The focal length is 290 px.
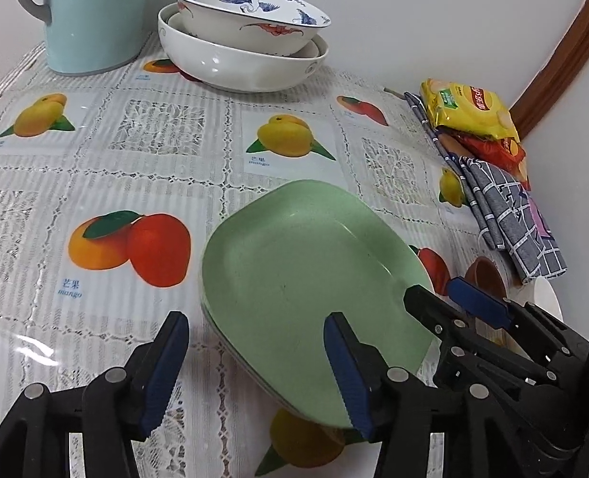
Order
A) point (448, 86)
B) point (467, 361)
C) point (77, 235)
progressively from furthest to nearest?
point (448, 86) > point (77, 235) > point (467, 361)

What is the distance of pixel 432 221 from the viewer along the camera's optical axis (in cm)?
30.6

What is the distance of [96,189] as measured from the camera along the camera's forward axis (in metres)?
0.176

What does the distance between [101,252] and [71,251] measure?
0.071 feet

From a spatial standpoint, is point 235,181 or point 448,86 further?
point 448,86

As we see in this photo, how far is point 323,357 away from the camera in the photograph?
163 millimetres

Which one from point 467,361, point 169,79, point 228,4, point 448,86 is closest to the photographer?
point 467,361

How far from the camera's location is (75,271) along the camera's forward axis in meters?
0.145

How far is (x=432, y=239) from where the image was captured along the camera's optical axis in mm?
290

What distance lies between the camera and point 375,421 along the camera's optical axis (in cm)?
6.6

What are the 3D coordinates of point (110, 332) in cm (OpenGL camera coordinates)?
(-10.5, -5.5, -13.9)

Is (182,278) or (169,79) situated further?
(169,79)

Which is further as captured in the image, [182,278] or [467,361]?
[182,278]

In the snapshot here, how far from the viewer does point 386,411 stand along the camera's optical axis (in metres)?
0.069

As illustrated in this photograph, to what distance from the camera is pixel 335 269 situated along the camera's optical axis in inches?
7.79

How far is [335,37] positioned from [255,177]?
1.100 feet

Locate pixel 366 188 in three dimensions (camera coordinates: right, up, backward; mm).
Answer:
(73, 50, -282)

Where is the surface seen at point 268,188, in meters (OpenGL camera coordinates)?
(-0.021, 0.040, -0.232)

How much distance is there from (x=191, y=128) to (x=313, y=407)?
23.7cm

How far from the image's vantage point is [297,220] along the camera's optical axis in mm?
203

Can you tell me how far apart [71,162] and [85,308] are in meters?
0.122

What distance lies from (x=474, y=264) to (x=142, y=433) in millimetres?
299

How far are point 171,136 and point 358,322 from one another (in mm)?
209
